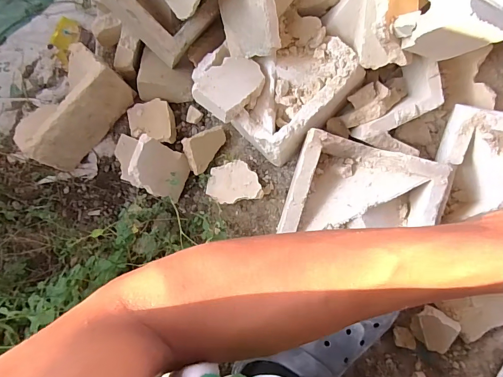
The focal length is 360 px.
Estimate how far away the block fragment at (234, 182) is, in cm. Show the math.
Edge pixels: (205, 191), (263, 191)
Real span: about 9.7 cm
Apparent span = 263 - 205 = 58 px
Distance = focal length * real span / apparent span = 360 * 9.7 / 58 = 60.2 cm
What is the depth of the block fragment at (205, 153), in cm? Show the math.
Edge pixels: (183, 153), (226, 136)
Real span: about 7.9 cm
Apparent span = sqrt((226 - 183)^2 + (153 - 136)^2) = 46 px
Distance = focal length * real span / apparent span = 360 * 7.9 / 46 = 61.8 cm
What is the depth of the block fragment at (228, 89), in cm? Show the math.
Edge pixels: (204, 108), (256, 62)
Real span: about 10.4 cm
Apparent span = sqrt((256 - 204)^2 + (108 - 62)^2) = 69 px
Distance = focal length * real span / apparent span = 360 * 10.4 / 69 = 54.3 cm
